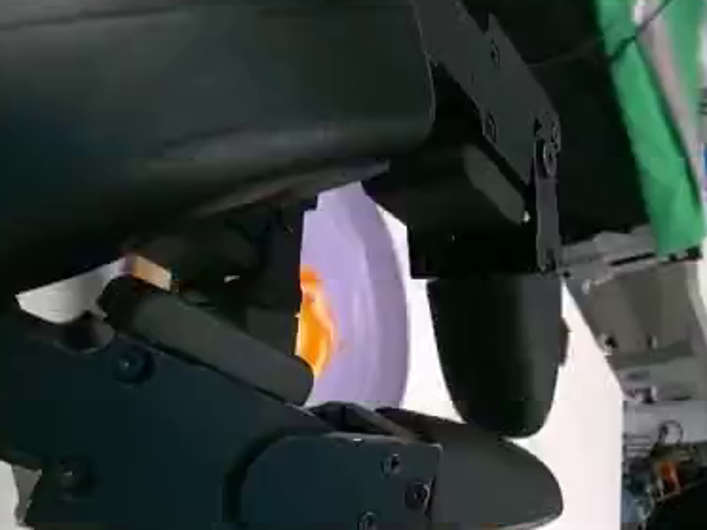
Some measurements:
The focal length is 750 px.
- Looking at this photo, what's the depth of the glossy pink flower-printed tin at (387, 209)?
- glossy pink flower-printed tin not visible
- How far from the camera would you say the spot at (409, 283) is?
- about 51.2 centimeters
